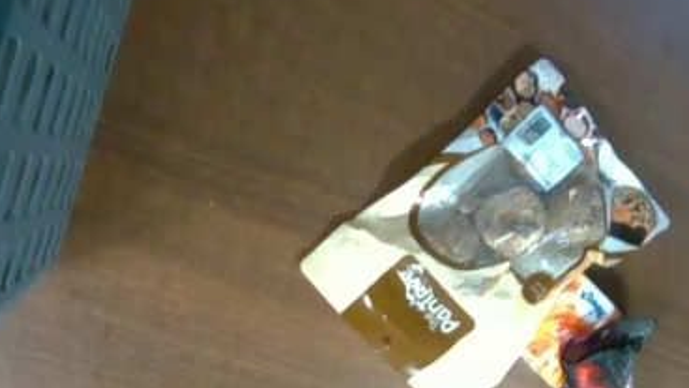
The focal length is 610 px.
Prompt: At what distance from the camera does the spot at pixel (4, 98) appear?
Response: 0.200 m

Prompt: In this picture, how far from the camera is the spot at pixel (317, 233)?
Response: 0.430 m

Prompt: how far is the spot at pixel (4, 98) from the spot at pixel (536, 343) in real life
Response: 0.357 m

